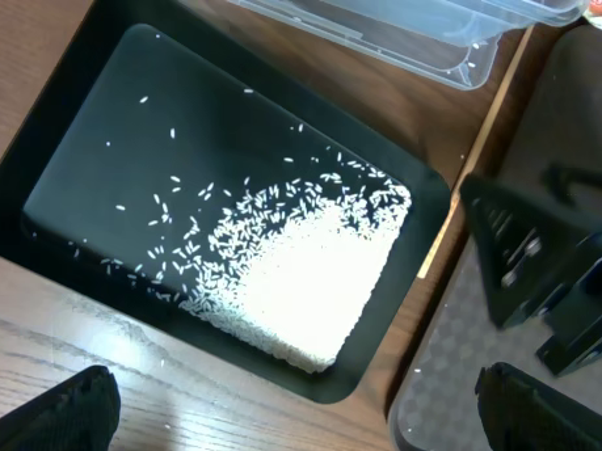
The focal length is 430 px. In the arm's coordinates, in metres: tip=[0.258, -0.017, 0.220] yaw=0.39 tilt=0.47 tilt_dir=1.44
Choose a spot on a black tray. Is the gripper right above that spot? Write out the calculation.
Black tray: pixel (34, 227)
Going straight down, the gripper lands at: (219, 265)
Error right in the image: about -0.125 m
Error up in the image: about 0.028 m
Image right, in the arm's axes = (cos(yaw), sin(yaw)) = (cos(0.39), sin(0.39)) = (0.925, 0.380)
Image up, in the arm's axes = (-sin(yaw), cos(yaw)) = (-0.380, 0.925)
Move = error right * image right + error up * image up = -0.125 * (0.925, 0.380) + 0.028 * (-0.380, 0.925) = (-0.126, -0.022) m
Target = tip + move = (0.258, -0.017) + (-0.126, -0.022) = (0.132, -0.039) m
Length of the move = sqrt((-0.126)^2 + (-0.022)^2) = 0.128 m
Lined up (within 0.02 m)? 0.128 >= 0.02, so no
